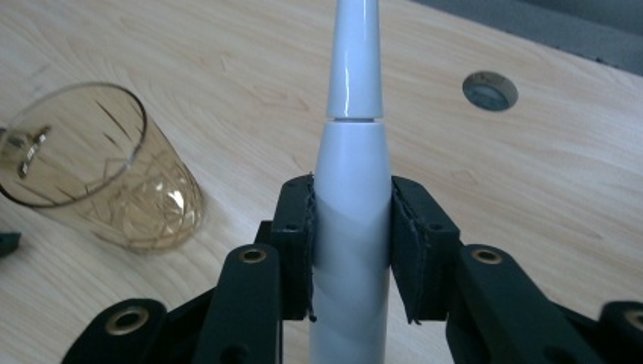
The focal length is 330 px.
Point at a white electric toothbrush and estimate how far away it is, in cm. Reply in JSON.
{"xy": [354, 169], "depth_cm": 8.3}
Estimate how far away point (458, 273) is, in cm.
6.8
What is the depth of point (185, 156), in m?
0.279
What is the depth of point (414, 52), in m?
0.329
